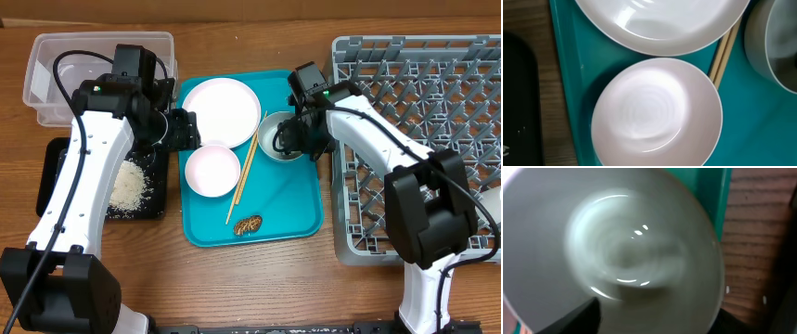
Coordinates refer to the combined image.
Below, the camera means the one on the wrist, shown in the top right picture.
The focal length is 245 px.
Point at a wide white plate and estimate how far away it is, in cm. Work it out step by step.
Location: (661, 0)
Opposite edges: (580, 9), (744, 9)
Span in pixels = 744 - 580 = 164 px
Physical span ≈ 15.5 cm
Depth = focal length · physical span / span in pixels = 245 · 15.5 / 164 = 23.2 cm
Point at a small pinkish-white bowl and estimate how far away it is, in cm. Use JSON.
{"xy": [656, 120], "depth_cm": 25.4}
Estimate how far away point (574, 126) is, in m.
0.229
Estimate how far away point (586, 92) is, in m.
0.237
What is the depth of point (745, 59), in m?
0.274
